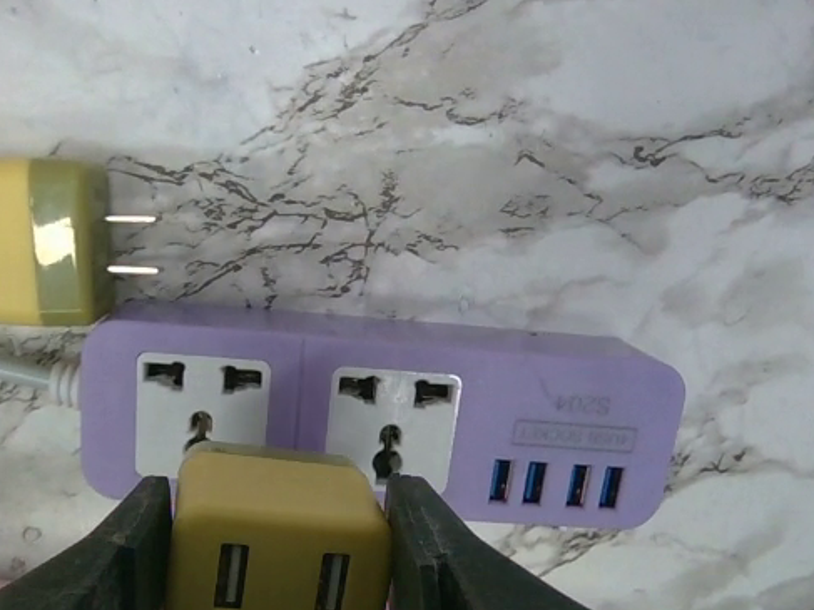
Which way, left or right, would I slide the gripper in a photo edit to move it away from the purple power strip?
left
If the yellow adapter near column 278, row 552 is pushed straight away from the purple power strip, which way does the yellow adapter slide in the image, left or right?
left
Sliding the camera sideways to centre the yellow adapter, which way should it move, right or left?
left
